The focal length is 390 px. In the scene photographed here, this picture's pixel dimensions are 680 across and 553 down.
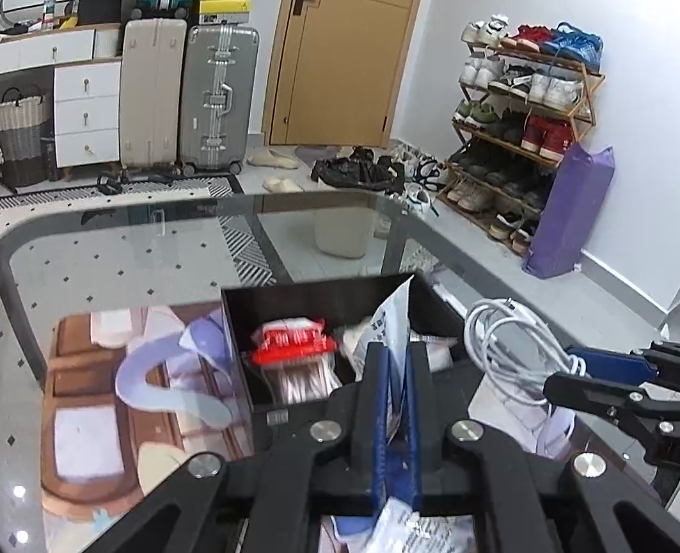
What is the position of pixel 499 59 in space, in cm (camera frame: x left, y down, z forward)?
(-71.7, -101.2, 151.4)

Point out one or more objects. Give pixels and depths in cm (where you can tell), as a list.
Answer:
- printed mat (81, 434)
- open black box (299, 300): 32.0 cm
- red-topped packet (292, 345): 28.2 cm

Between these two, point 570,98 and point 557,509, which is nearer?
point 557,509

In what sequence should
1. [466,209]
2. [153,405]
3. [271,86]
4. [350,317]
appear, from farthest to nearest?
[271,86], [466,209], [350,317], [153,405]

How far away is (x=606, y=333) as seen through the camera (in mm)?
1180

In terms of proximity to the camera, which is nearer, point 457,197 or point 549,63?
point 549,63

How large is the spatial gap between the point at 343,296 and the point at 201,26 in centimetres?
175.2

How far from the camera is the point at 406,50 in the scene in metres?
2.37

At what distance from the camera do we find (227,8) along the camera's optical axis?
151.5 cm

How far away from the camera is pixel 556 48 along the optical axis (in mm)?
1183

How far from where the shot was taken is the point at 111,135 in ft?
5.13

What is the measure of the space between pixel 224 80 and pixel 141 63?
42.4 centimetres

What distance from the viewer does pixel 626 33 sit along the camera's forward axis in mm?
1071

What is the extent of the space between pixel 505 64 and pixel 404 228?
139.1 centimetres

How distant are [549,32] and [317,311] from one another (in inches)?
65.18

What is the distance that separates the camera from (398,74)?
247.3 cm

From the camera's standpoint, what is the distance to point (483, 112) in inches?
66.19

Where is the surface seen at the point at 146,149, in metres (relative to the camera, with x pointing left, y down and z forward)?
(0.963, -0.589, 1.678)
